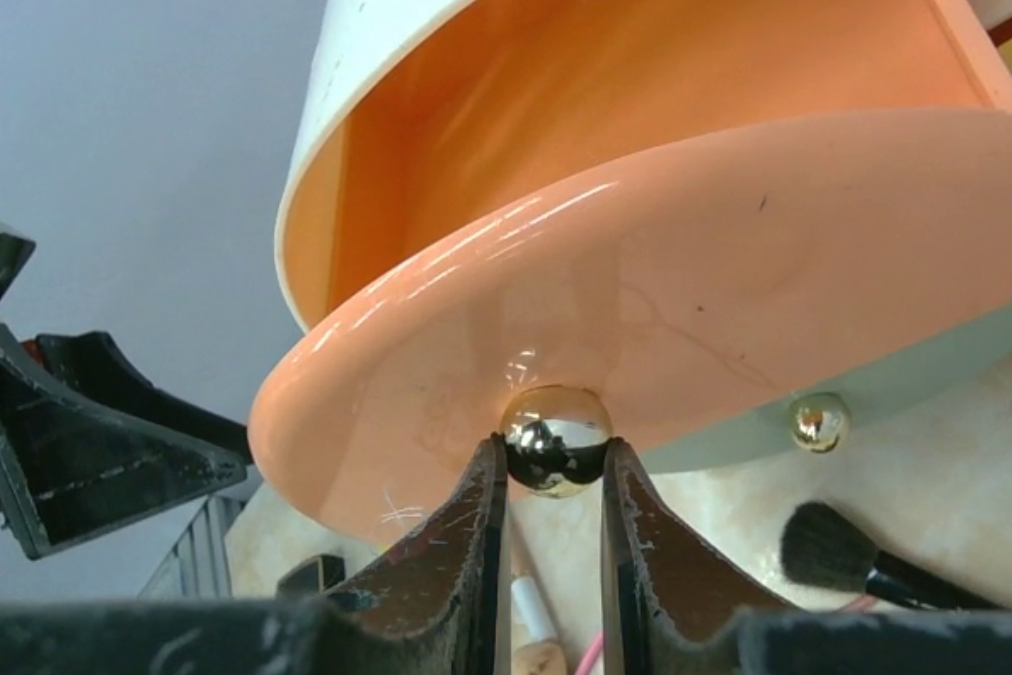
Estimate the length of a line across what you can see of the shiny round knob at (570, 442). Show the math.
Actual span ≈ 1.9 cm
Opposite edges: (506, 442), (607, 442)
Span in the image = 607 - 506 = 101 px
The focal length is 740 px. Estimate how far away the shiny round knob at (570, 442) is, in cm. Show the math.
Depth = focal length · actual span / span in the image = 740 · 1.9 / 101 = 13.9 cm
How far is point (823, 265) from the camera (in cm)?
12.5
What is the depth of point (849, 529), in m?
0.296
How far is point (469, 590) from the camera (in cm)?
8.0
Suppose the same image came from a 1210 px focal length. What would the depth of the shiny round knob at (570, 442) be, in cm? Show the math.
Depth = focal length · actual span / span in the image = 1210 · 1.9 / 101 = 22.8 cm
